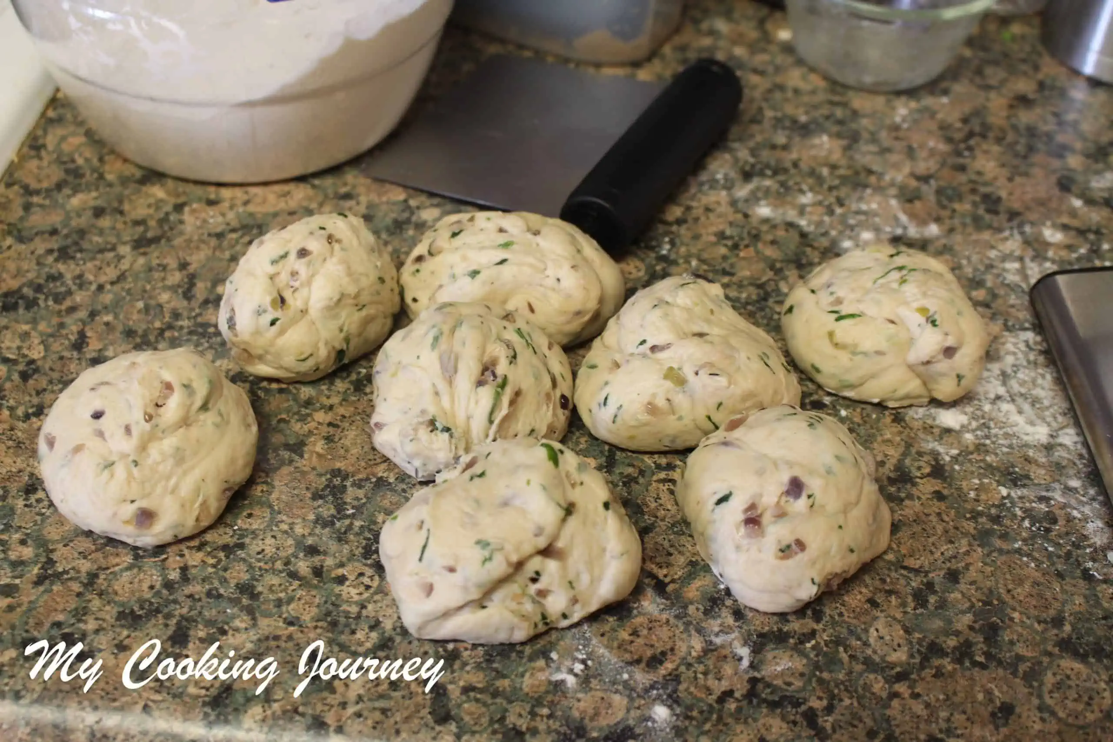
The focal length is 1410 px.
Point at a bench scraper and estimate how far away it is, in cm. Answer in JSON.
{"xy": [564, 141], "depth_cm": 58.1}
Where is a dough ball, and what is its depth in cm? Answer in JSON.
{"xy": [510, 545], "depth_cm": 42.3}
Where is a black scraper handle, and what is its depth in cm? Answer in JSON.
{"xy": [656, 155], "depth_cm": 54.3}
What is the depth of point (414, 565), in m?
0.427
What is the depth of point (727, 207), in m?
0.576
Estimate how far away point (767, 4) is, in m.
0.685
